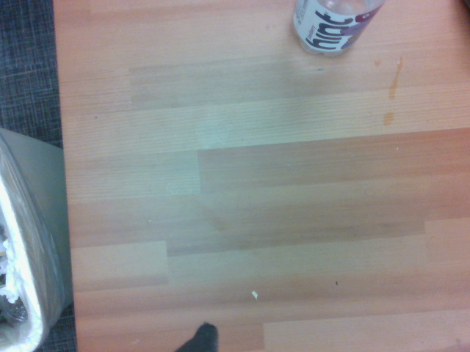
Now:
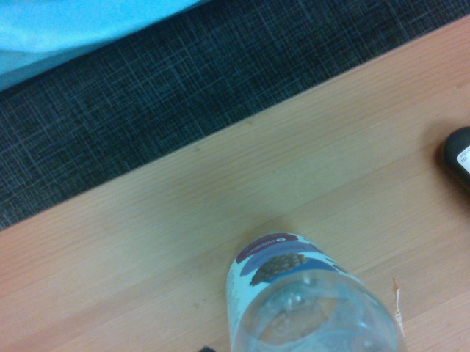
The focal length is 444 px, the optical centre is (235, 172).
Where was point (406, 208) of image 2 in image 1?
[425, 14]
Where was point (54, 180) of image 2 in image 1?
hidden
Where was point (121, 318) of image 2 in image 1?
[226, 17]
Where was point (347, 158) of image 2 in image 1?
out of view
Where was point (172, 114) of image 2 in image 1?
hidden
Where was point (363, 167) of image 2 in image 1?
out of view
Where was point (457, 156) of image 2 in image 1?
out of view
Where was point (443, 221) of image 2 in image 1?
[446, 32]
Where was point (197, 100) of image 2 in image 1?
hidden
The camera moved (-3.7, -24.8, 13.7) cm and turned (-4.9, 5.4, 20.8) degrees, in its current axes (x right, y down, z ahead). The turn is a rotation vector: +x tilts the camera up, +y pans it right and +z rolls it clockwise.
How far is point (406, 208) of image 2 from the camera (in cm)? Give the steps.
Match in image 1: (425, 14)
Lens distortion: small
Without the rotation = (425, 14) rotated by (4.9, -5.4, -20.8) degrees = (310, -75)
Disparity in y = -75 - 208 = -283 px
Pixels from centre = -75 - 172 = -247 px
Depth = (focal length * move down - pixels from centre * move ahead) / disparity = (444 * (-24.8) - (-247) * 13.7) / (-283) = (-11011.2 - (-3383.9)) / (-283) = -7627.3 / (-283) = 27.0 cm
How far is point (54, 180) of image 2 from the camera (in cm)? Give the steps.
Match in image 1: hidden, so can't triangulate
Depth ~ 76.9 cm
